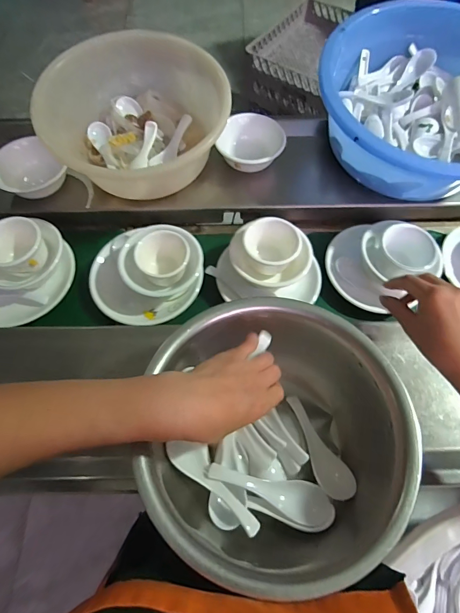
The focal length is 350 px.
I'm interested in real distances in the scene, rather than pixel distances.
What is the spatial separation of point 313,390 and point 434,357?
134 millimetres

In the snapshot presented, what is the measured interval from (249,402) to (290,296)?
230 mm

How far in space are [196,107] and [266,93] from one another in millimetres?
1035

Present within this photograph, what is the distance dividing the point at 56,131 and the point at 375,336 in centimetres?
52.2

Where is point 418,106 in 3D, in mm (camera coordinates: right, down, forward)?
(298, -317, 551)

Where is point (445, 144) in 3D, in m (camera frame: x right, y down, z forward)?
(0.312, -0.236, 0.506)

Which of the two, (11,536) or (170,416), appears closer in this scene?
(170,416)

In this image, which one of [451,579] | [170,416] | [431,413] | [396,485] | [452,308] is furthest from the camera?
[451,579]

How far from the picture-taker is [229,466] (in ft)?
1.152

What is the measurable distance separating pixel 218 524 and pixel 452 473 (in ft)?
0.843

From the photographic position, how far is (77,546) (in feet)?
3.757

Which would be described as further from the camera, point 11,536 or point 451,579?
point 11,536

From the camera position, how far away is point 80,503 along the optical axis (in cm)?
117.9

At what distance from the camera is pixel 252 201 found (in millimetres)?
565

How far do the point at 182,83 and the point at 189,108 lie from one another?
1.41 inches

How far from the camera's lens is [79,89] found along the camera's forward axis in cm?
53.5

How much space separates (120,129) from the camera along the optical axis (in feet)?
1.902

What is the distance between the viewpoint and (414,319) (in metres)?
0.366

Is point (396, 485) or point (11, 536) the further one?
point (11, 536)

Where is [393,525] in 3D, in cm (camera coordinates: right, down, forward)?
(12.8, 17.2, 27.4)

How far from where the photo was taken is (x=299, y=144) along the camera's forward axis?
644 mm

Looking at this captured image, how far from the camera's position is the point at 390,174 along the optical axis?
1.665 feet

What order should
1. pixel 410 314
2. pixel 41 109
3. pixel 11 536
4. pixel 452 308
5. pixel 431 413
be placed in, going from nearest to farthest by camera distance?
1. pixel 452 308
2. pixel 410 314
3. pixel 431 413
4. pixel 41 109
5. pixel 11 536
